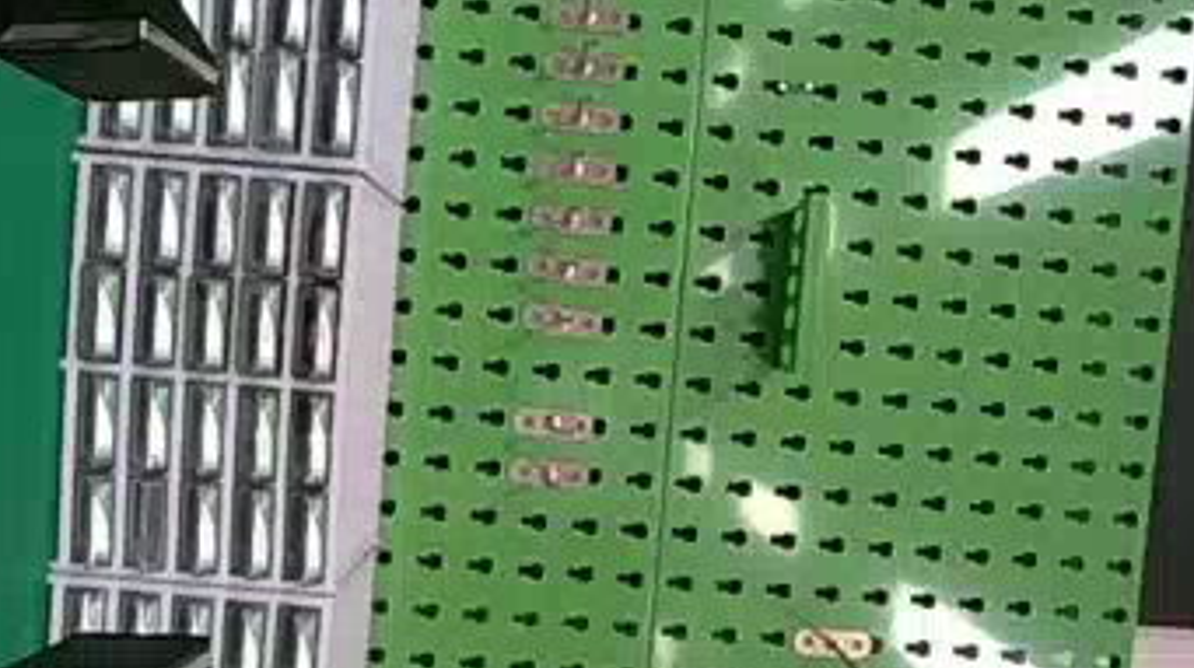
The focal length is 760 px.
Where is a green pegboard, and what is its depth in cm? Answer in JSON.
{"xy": [866, 386], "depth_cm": 75.2}
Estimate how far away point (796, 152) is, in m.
0.744
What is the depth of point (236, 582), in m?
0.589
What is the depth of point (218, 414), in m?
0.586
